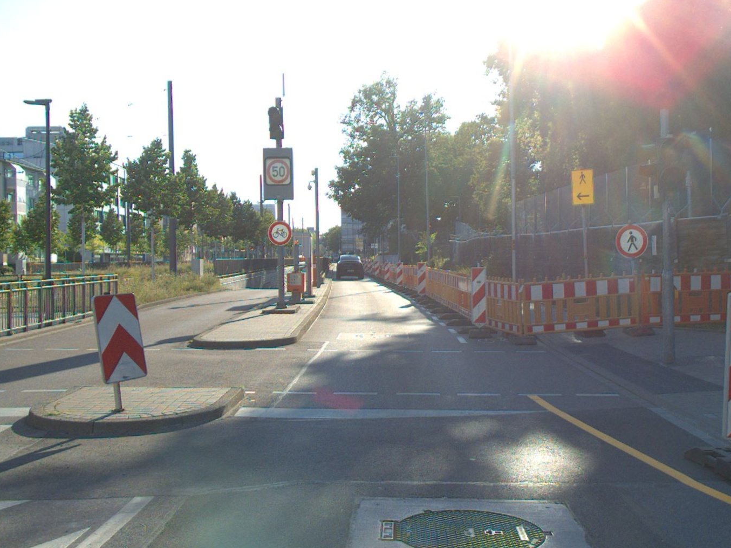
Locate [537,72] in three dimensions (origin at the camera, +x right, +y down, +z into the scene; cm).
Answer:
(765, -860, 3840)

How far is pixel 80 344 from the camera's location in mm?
15723

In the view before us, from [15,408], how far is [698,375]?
26.6ft

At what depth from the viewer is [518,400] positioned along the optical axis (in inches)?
375

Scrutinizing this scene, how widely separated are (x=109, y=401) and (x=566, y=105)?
3048 centimetres

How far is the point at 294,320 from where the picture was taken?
1947cm

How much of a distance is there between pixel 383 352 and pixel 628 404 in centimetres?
565

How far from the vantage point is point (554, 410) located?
891 centimetres

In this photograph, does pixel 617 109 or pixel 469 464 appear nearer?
pixel 469 464

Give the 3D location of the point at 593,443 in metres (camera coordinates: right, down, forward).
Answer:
(1.92, 1.37, 7.29)

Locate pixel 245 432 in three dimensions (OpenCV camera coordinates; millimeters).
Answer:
(-1058, 1336, 7795)

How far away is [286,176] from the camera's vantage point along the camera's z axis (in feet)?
71.6

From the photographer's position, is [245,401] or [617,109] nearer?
[245,401]

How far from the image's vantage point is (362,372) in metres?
11.8

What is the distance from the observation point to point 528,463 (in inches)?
257

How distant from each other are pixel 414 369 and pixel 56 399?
5136 mm

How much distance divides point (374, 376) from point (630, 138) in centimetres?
2689

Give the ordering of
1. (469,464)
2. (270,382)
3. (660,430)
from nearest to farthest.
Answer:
(469,464) → (660,430) → (270,382)

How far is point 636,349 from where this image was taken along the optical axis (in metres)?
13.8

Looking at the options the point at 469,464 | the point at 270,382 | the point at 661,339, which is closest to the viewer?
the point at 469,464

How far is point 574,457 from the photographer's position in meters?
6.91

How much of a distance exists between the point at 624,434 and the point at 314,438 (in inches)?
107

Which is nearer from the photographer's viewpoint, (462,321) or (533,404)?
(533,404)
